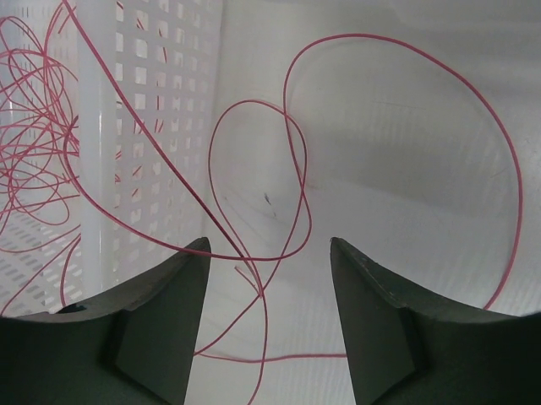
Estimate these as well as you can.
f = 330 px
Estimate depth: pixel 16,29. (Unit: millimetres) about 322 mm
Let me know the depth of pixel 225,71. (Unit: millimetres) about 201 mm
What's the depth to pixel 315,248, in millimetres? about 192 mm
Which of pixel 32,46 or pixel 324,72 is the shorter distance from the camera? pixel 324,72
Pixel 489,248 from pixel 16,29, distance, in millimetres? about 434 mm
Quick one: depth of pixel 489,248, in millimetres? about 145 mm
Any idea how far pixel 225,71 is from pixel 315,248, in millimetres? about 120 mm
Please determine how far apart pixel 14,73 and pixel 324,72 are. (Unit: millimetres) about 342 mm
